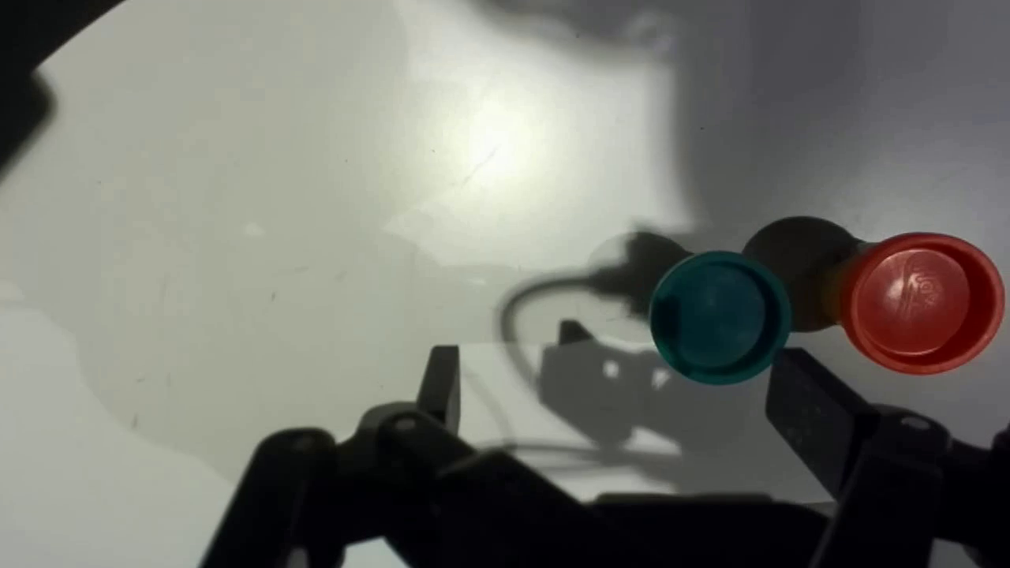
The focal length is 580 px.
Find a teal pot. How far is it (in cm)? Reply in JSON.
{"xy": [720, 318], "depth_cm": 22.2}
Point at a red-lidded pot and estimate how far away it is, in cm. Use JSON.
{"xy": [920, 304], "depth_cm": 20.8}
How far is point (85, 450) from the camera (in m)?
0.338
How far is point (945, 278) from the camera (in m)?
0.205
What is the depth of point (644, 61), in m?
0.258
